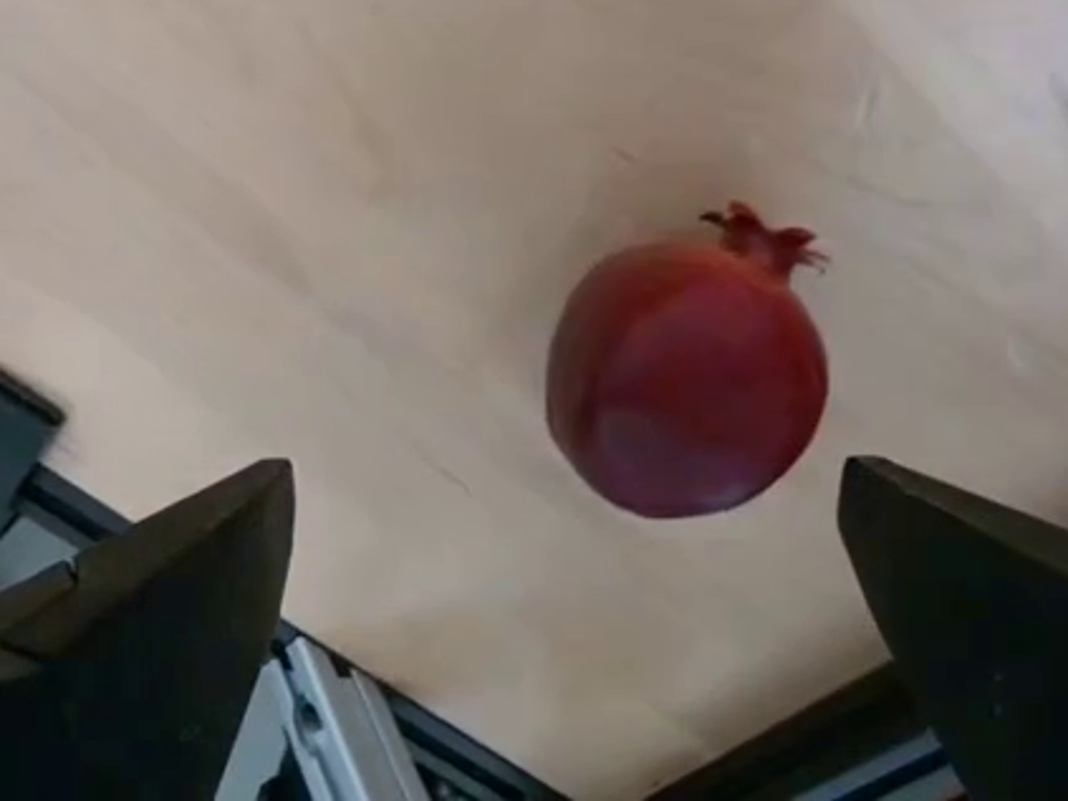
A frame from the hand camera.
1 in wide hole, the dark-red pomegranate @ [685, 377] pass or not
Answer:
Nope
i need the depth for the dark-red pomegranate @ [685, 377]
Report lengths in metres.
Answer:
About 0.123 m
